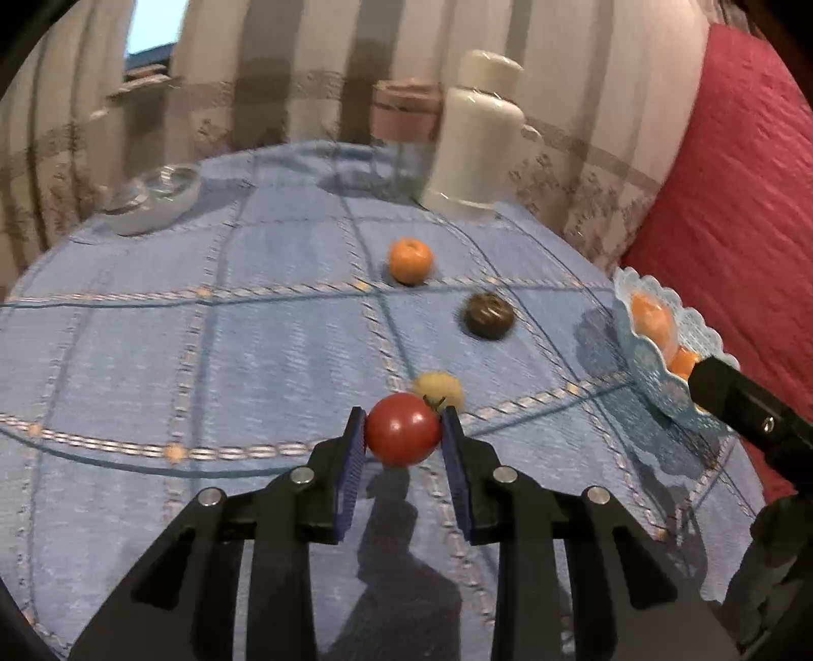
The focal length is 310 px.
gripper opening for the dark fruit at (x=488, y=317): 4cm.
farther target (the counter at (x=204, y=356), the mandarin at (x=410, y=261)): The mandarin.
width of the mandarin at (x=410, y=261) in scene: 4cm.
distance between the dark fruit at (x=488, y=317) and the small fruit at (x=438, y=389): 9cm.
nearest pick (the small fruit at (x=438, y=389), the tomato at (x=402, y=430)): The tomato.
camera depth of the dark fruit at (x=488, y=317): 22cm.
